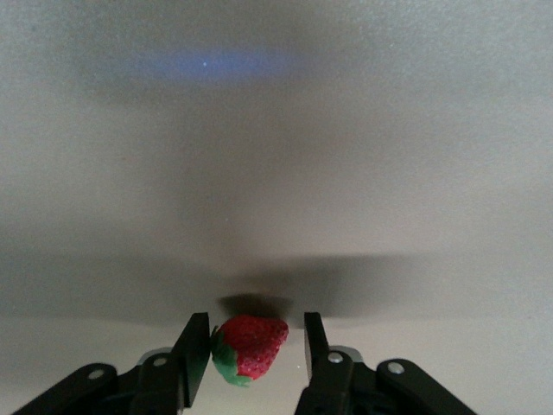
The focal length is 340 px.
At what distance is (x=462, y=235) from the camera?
0.140 m

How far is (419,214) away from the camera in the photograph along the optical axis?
13.6 cm

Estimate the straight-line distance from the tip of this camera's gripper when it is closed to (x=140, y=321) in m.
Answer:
0.061

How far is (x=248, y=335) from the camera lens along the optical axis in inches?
5.86

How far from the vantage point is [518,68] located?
0.352ft

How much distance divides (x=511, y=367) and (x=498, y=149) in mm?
135

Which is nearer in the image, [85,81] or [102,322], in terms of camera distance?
[85,81]

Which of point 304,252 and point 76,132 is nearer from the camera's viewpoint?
point 76,132

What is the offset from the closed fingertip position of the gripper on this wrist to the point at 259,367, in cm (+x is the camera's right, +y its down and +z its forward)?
(0.2, 1.1, -1.6)

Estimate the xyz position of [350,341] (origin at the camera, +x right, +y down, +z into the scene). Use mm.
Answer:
(38, 70, 176)

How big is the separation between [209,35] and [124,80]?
3.3 cm

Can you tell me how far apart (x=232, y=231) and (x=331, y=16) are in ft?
0.286

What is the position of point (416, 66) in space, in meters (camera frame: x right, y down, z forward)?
(0.045, -0.046, 0.108)

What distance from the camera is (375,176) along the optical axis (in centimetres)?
12.8

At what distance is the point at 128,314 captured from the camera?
170 mm

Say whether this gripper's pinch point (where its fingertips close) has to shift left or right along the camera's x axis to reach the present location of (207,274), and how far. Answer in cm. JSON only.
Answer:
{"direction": "left", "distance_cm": 2.2}

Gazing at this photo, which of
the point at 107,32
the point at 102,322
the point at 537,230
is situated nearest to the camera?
the point at 107,32

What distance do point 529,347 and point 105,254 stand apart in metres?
0.219

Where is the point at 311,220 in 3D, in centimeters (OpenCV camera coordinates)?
(1.4, 0.5, 13.9)

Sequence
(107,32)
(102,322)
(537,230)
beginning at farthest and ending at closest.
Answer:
(102,322), (537,230), (107,32)

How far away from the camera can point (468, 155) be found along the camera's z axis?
0.123 metres

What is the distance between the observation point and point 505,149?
0.121 m

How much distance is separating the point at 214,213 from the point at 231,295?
46 mm

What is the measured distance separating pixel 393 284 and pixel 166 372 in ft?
0.338

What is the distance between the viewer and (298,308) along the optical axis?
164mm

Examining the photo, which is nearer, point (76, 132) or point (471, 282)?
point (76, 132)

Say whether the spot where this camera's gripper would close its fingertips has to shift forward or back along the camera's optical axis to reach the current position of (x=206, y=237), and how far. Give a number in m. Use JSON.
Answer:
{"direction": "back", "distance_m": 0.020}
